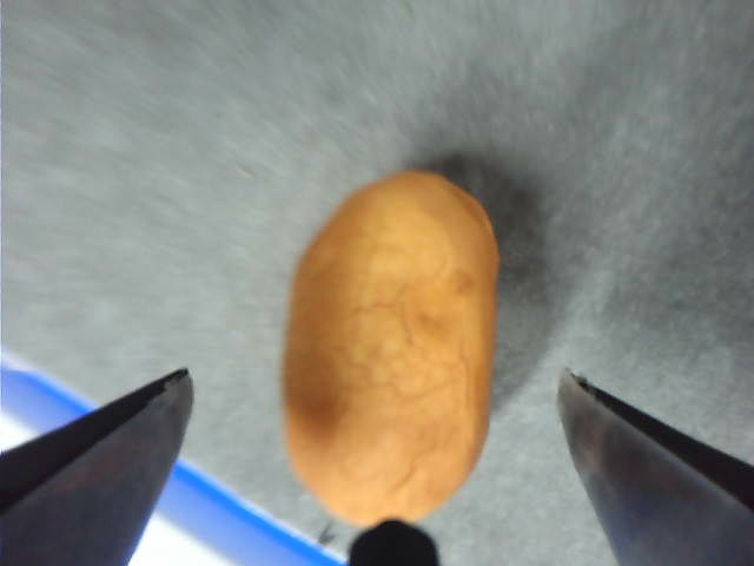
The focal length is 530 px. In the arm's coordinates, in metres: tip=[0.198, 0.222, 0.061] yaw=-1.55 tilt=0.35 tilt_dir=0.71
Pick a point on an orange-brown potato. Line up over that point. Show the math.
Orange-brown potato: at (394, 355)
Spot straight below the gripper: (390, 409)
Error right in the image ~ 0.000 m
Error up in the image ~ 0.013 m
Image right, in the arm's axes = (cos(yaw), sin(yaw)) = (cos(-1.55), sin(-1.55)) = (0.021, -1.000)
Image up, in the arm's axes = (-sin(yaw), cos(yaw)) = (1.000, 0.021)
Move = error right * image right + error up * image up = 0.000 * (0.021, -1.000) + 0.013 * (1.000, 0.021) = (0.013, 0.000) m
Goal = tip + move = (0.198, 0.222) + (0.013, 0.000) = (0.211, 0.222) m
Distance to move = sqrt(0.013**2 + 0.000**2) = 0.013 m
Lined up already (within 0.02 m)? 0.013 < 0.02, so yes
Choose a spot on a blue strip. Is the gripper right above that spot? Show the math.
Blue strip: at (235, 507)
Spot straight below the gripper: (390, 409)
Error right in the image ~ -0.071 m
Error up in the image ~ -0.064 m
Image right, in the arm's axes = (cos(yaw), sin(yaw)) = (cos(-1.55), sin(-1.55)) = (0.021, -1.000)
Image up, in the arm's axes = (-sin(yaw), cos(yaw)) = (1.000, 0.021)
Move = error right * image right + error up * image up = -0.071 * (0.021, -1.000) + (-0.064) * (1.000, 0.021) = (-0.065, 0.070) m
Goal = tip + move = (0.198, 0.222) + (-0.065, 0.070) = (0.133, 0.292) m
Distance to move = sqrt((-0.065)**2 + 0.070**2) = 0.096 m
Lined up (within 0.02 m)? 0.096 >= 0.02, so no
